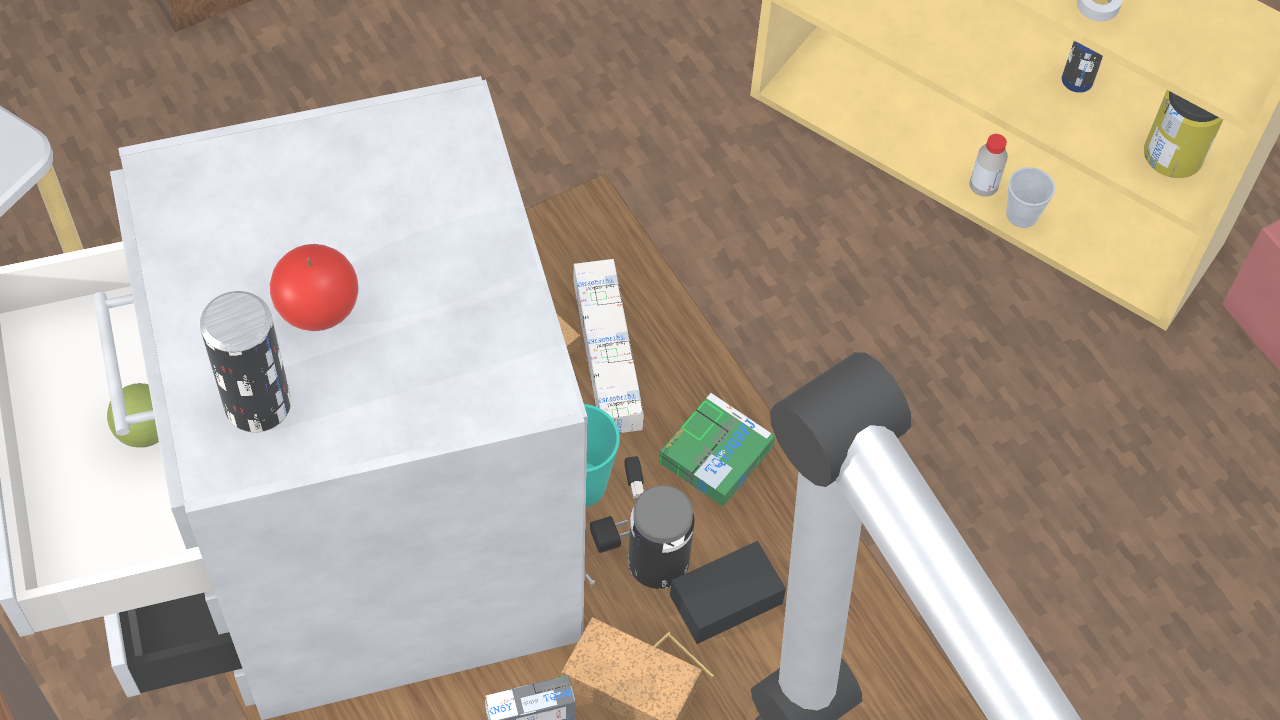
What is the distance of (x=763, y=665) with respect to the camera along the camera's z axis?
201.7 cm

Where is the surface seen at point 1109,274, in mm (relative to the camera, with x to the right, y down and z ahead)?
(736, -134, 3191)

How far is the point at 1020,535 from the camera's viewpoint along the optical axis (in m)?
2.974

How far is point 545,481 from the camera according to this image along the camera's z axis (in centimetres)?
170.2

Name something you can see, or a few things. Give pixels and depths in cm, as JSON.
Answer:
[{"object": "plug", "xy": [634, 475], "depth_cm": 210.7}, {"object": "charger", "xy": [607, 533], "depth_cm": 206.2}]

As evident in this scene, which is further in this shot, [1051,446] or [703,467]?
[1051,446]

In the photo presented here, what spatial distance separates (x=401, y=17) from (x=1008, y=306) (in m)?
1.124

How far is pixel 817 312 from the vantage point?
3.157 meters

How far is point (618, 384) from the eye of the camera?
213.1 centimetres

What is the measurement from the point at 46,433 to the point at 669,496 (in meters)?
0.584

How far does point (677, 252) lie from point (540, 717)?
4.592 ft

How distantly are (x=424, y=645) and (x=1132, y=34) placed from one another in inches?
56.35

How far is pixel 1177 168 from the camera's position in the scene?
9.696 feet

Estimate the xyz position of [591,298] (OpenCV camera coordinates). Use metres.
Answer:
(-0.052, -0.066, 2.184)

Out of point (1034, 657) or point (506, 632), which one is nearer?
point (1034, 657)

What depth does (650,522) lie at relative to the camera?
6.429 feet

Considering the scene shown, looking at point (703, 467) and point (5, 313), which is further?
point (703, 467)

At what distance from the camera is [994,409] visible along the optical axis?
308.0cm
